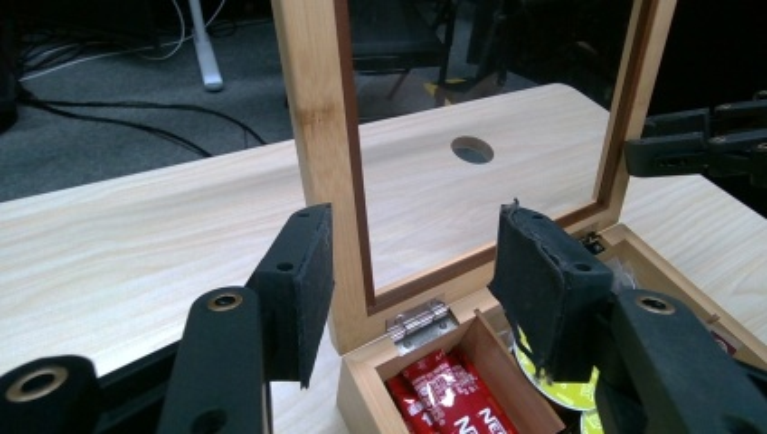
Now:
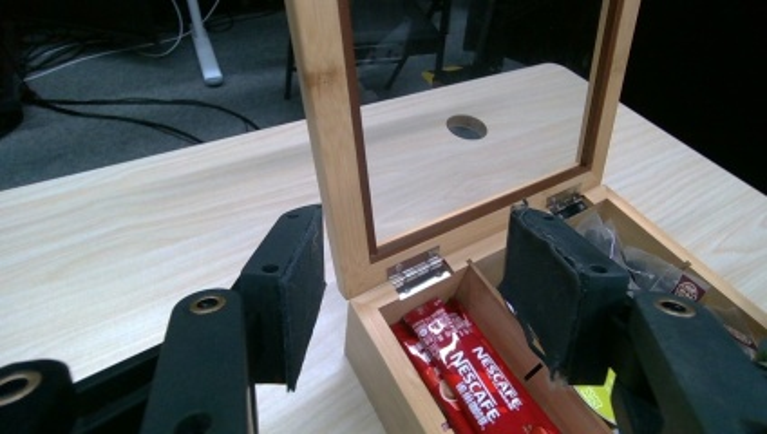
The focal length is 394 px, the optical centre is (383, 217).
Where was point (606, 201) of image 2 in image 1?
[624, 242]
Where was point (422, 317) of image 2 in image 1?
[423, 372]
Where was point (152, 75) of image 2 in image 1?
[152, 78]
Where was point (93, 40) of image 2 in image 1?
[93, 42]
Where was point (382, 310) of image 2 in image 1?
[379, 368]
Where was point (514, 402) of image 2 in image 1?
out of view
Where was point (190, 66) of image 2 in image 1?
[191, 70]
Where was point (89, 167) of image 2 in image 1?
[83, 171]
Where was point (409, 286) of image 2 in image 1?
[410, 339]
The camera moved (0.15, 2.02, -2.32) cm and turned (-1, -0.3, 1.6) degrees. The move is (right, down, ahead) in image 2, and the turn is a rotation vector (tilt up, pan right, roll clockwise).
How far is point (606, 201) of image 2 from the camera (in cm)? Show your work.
In image 1: (624, 242)
Lens distortion: small
Without the rotation = (624, 242) rotated by (1, 0.3, -1.6) degrees = (627, 228)
Parallax in y = 228 - 201 = 27 px
Pixels from centre = 228 - 217 = 11 px
Depth = (focal length · move down - pixels from centre · move ahead) / parallax = (394 · 2.02 - 11 · (-2.32)) / 27 = (795.88 - (-25.52)) / 27 = 821.4 / 27 = 30.4 cm
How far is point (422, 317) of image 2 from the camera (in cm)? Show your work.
In image 1: (423, 372)
Lens distortion: small
Without the rotation = (423, 372) rotated by (1, 0.3, -1.6) degrees = (429, 363)
Parallax in y = 363 - 317 = 46 px
Pixels from centre = 363 - 217 = 146 px
Depth = (focal length · move down - pixels from centre · move ahead) / parallax = (394 · 2.02 - 146 · (-2.32)) / 46 = (795.88 - (-338.72)) / 46 = 1134.6 / 46 = 24.7 cm
